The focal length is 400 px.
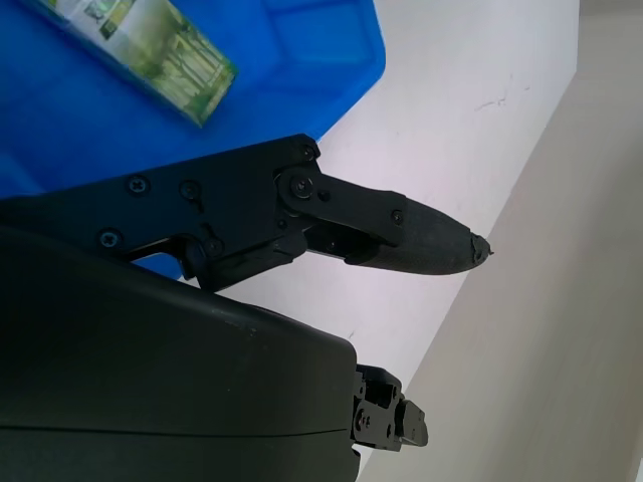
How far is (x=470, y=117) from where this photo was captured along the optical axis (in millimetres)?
504

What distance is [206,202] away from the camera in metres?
0.075

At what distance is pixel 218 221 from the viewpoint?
7.6cm

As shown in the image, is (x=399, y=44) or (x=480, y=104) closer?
(x=399, y=44)

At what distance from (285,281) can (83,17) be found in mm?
214

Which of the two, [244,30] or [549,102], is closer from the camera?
[244,30]

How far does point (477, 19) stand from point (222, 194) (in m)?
0.500

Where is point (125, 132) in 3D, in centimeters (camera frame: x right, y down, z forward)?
(-10.6, -5.7, 20.2)

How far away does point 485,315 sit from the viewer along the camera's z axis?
641 mm

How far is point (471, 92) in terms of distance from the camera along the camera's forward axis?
1.609ft

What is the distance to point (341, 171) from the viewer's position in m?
0.338

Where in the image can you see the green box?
[161, 39]

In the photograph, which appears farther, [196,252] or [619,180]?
[619,180]

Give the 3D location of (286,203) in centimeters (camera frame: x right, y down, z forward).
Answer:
(-0.9, -0.8, 8.3)

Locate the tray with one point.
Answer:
(332,50)

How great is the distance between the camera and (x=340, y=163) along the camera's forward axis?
33.4 centimetres

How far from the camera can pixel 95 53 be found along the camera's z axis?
180mm

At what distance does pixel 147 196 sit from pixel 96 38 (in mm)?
148

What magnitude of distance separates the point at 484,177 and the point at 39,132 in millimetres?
543
